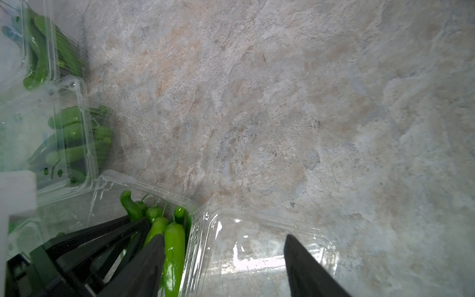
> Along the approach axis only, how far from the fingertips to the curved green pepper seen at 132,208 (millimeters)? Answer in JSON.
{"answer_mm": 88}
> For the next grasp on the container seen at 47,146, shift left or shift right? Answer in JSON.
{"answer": "left"}
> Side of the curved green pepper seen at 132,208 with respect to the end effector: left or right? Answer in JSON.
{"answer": "left"}
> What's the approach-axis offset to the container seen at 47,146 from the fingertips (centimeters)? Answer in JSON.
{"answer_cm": 10.2}
